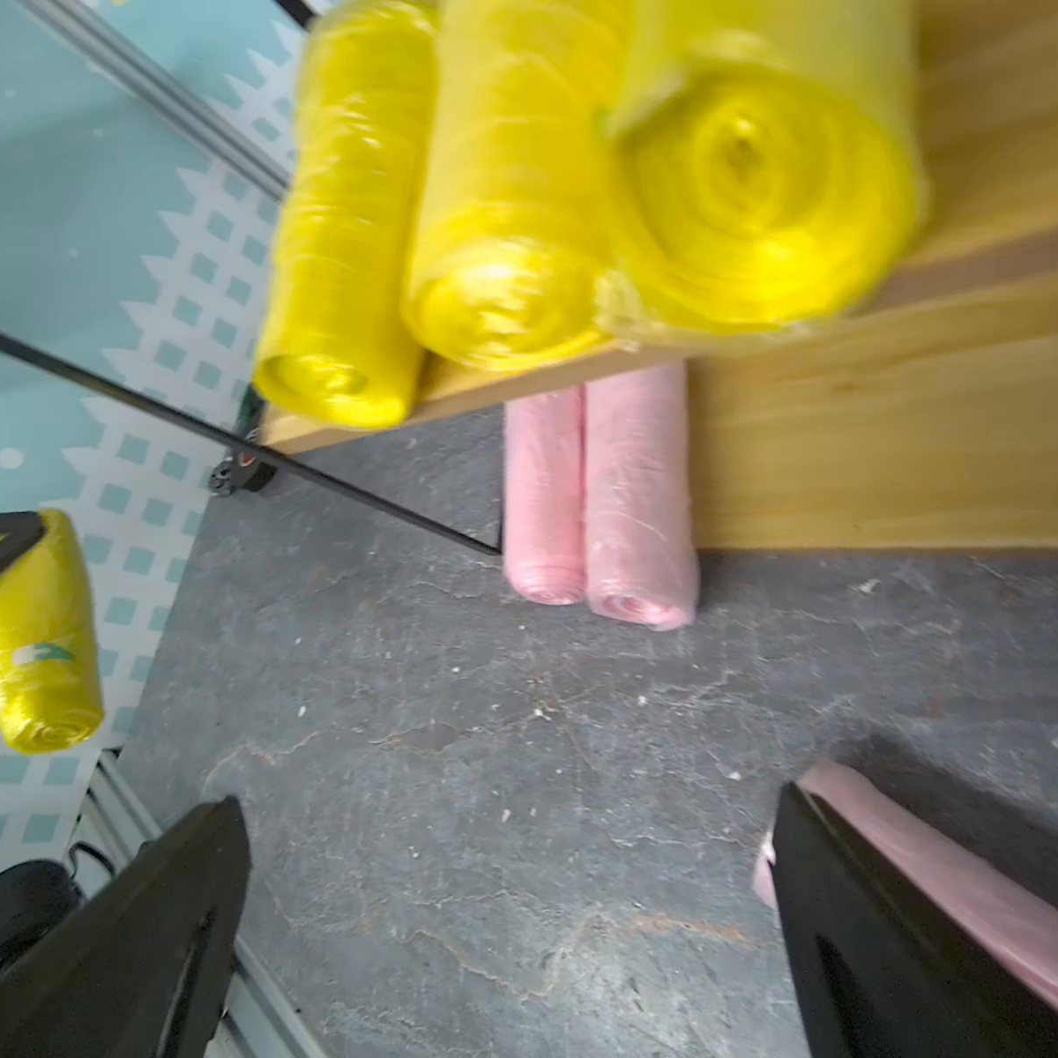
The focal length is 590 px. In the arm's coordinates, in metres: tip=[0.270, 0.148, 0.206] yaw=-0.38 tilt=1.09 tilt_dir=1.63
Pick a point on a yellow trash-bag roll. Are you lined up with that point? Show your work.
Yellow trash-bag roll: pixel (28, 619)
Where the gripper would land, going straight down: (827, 843)
Error right in the picture ≈ -0.349 m
Error up in the picture ≈ 0.101 m
Picture right, in the arm's axes = (cos(yaw), sin(yaw)) = (cos(-0.38), sin(-0.38)) = (0.929, -0.371)
Picture up, in the arm's axes = (-sin(yaw), cos(yaw)) = (0.371, 0.929)
Move = error right × picture right + error up × picture up = -0.349 × (0.929, -0.371) + 0.101 × (0.371, 0.929) = (-0.287, 0.223) m
Goal = tip + move = (0.270, 0.148) + (-0.287, 0.223) = (-0.017, 0.371) m
Distance to move = √((-0.287)² + 0.223²) = 0.363 m
Lined up (within 0.02 m)? 0.363 ≥ 0.02, so no
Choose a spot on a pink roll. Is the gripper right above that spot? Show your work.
Pink roll: pixel (639, 545)
Where the gripper would land, going straight down: (827, 843)
Error right in the picture ≈ -0.038 m
Error up in the picture ≈ 0.108 m
Picture right, in the arm's axes = (cos(yaw), sin(yaw)) = (cos(-0.38), sin(-0.38)) = (0.929, -0.371)
Picture up, in the arm's axes = (-sin(yaw), cos(yaw)) = (0.371, 0.929)
Move = error right × picture right + error up × picture up = -0.038 × (0.929, -0.371) + 0.108 × (0.371, 0.929) = (0.005, 0.114) m
Goal = tip + move = (0.270, 0.148) + (0.005, 0.114) = (0.275, 0.262) m
Distance to move = √(0.005² + 0.114²) = 0.114 m
Lined up (within 0.02 m)? 0.114 ≥ 0.02, so no
